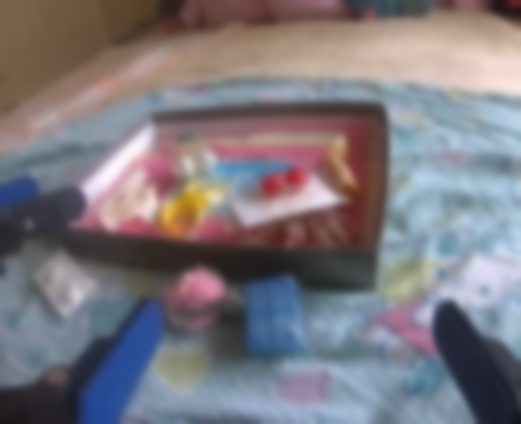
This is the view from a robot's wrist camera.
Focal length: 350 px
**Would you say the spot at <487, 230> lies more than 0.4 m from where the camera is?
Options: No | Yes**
No

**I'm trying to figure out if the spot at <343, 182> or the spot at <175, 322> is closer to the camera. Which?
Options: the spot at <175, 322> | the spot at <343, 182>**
the spot at <175, 322>

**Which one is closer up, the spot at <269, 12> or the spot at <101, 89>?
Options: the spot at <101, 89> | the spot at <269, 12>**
the spot at <101, 89>

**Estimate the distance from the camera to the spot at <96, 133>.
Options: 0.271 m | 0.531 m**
0.531 m

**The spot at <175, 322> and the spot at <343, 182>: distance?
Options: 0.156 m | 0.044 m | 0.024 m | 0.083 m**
0.156 m

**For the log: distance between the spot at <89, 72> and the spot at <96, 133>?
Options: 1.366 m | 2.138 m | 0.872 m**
0.872 m

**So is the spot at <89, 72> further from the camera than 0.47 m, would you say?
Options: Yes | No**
Yes

